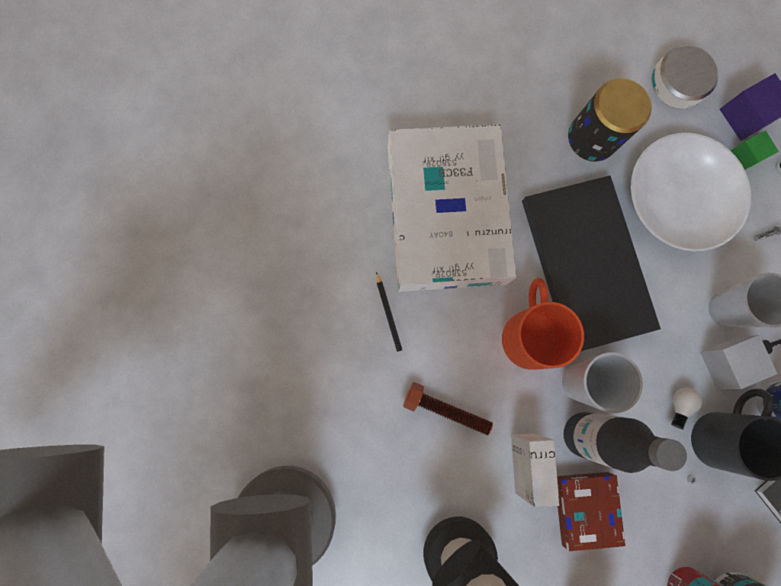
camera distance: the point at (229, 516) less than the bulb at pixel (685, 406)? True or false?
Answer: True
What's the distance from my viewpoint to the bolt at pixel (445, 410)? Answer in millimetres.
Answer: 792
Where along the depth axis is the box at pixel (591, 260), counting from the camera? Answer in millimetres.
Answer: 830
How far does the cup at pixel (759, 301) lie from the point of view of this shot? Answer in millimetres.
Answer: 815
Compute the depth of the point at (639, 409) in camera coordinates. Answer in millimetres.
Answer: 826
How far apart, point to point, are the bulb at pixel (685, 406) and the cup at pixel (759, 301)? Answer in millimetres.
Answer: 176
